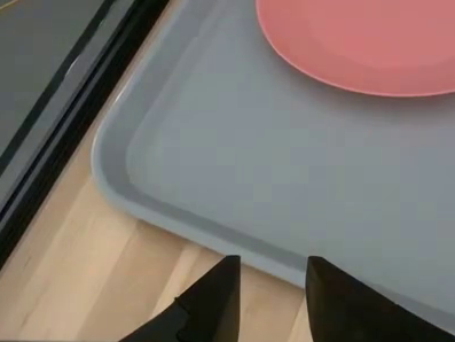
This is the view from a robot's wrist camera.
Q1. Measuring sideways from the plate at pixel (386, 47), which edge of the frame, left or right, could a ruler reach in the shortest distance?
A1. right

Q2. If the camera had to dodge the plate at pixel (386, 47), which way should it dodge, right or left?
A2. left

